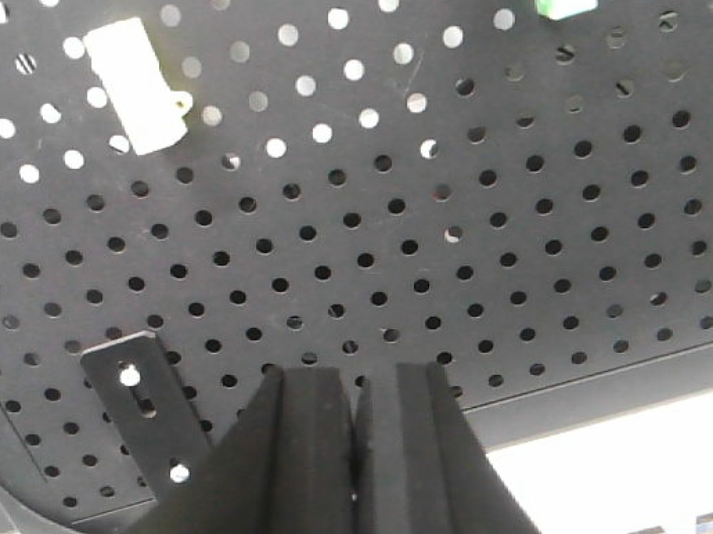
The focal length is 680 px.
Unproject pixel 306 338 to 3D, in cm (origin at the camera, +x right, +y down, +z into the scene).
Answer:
(-1.8, 2.6, 24.7)

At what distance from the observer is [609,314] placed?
0.250 metres

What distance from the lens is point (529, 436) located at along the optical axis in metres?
0.271

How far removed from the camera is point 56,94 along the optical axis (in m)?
0.209

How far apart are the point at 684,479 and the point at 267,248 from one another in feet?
0.567

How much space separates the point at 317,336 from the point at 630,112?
12.9cm

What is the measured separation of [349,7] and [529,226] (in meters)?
0.093

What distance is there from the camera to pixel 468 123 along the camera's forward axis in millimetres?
216

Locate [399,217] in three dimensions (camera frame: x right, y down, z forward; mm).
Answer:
(15, -17, 228)

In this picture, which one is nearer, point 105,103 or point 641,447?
point 105,103

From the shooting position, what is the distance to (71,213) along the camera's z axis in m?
0.225

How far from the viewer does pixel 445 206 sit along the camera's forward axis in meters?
0.227

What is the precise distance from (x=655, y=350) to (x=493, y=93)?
117 millimetres

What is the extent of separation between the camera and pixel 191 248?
23.1 cm

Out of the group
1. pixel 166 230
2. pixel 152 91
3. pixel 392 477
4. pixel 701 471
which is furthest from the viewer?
pixel 701 471

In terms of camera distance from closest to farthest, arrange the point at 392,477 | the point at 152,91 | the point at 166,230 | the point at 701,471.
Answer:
1. the point at 392,477
2. the point at 152,91
3. the point at 166,230
4. the point at 701,471

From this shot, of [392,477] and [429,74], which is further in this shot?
[429,74]

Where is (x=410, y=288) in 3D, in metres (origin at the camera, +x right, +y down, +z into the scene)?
(0.019, 0.008, 0.240)

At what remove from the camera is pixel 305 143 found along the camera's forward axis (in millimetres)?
216

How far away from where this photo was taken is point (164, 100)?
0.200 m

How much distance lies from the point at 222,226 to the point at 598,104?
128 mm

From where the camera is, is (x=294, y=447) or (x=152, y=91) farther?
(x=152, y=91)

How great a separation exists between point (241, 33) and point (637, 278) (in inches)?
6.19
